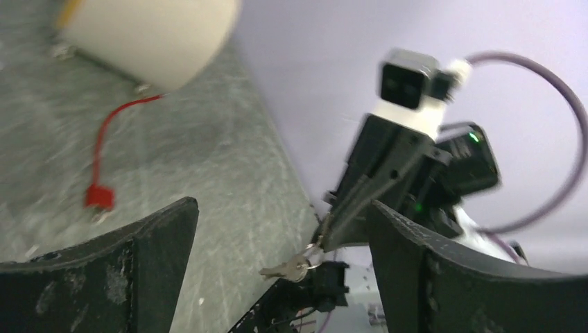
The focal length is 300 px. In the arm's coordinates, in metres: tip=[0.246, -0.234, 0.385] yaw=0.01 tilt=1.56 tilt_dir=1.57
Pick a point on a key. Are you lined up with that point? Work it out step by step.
Key: at (290, 270)
Where the gripper would land, going straight down: (42, 312)
Gap right in the picture: about 0.069 m
Gap up in the picture: about -0.004 m
Picture right, in the arm's axes = (cos(yaw), sin(yaw)) = (cos(0.01), sin(0.01)) = (1.000, 0.010)
Picture up, in the arm's axes = (-sin(yaw), cos(yaw)) = (-0.010, 1.000)
Move = gap right * picture right + gap up * picture up = 0.069 * (1.000, 0.010) + (-0.004) * (-0.010, 1.000) = (0.069, -0.003) m
Target = tip + move = (0.246, -0.234) + (0.069, -0.003) = (0.315, -0.237) m
Distance to move = sqrt(0.069^2 + (-0.003)^2) = 0.069 m
Lined up (within 0.02 m)? 0.069 >= 0.02, so no
